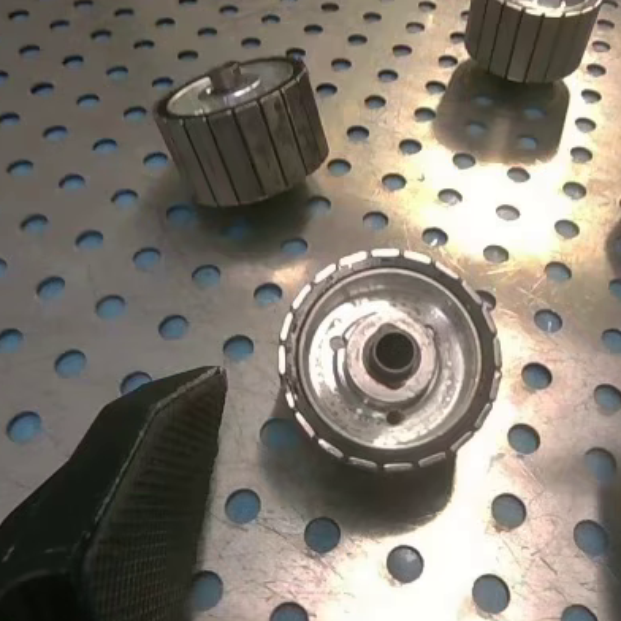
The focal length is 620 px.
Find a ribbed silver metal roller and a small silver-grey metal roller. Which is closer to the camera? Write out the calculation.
Ribbed silver metal roller: pixel (240, 129), depth ~ 13.1 cm
Small silver-grey metal roller: pixel (536, 2), depth ~ 17.6 cm
Depths: 13.1 < 17.6
Closer to the camera: ribbed silver metal roller
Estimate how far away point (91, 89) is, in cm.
18.3
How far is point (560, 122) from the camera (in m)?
0.184
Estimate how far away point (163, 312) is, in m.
0.136
